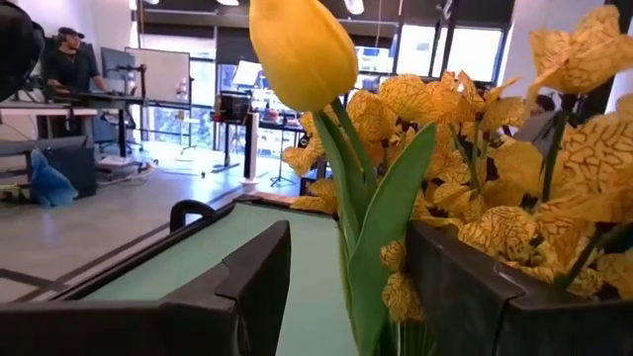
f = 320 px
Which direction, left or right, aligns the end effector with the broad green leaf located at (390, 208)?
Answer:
right
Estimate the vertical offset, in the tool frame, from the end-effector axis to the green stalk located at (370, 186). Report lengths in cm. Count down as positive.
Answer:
-1.5
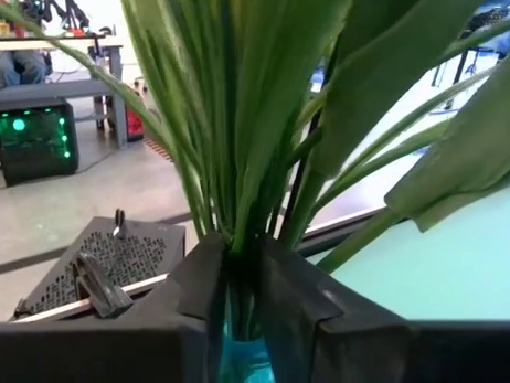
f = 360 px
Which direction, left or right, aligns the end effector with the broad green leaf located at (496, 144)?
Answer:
right
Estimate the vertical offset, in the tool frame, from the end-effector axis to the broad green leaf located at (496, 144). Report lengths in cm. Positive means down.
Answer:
-3.2
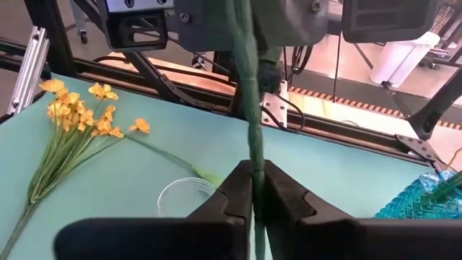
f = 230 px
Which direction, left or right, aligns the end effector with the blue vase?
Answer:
right
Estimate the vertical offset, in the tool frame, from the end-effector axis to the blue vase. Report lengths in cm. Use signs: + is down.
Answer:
12.1
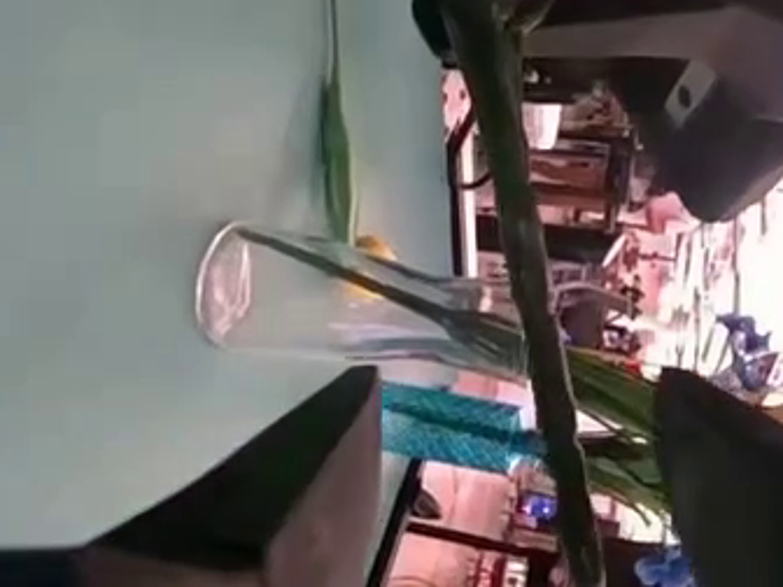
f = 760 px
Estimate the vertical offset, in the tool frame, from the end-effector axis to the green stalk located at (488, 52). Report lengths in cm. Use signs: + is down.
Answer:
-4.7
